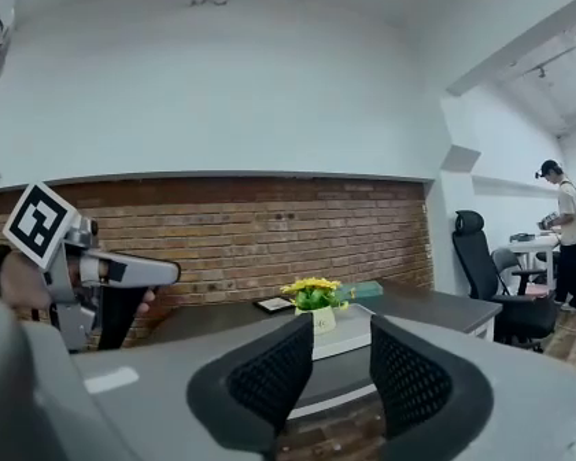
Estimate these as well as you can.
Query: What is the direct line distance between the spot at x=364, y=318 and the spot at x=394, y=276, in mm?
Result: 789 millimetres
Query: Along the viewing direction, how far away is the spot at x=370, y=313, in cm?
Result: 64.1 centimetres
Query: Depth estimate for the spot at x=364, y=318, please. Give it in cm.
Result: 63.3 centimetres
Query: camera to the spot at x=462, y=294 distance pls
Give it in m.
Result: 1.117 metres
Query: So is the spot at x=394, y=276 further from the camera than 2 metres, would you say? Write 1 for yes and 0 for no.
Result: 0
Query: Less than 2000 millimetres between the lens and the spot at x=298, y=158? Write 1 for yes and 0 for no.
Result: 1
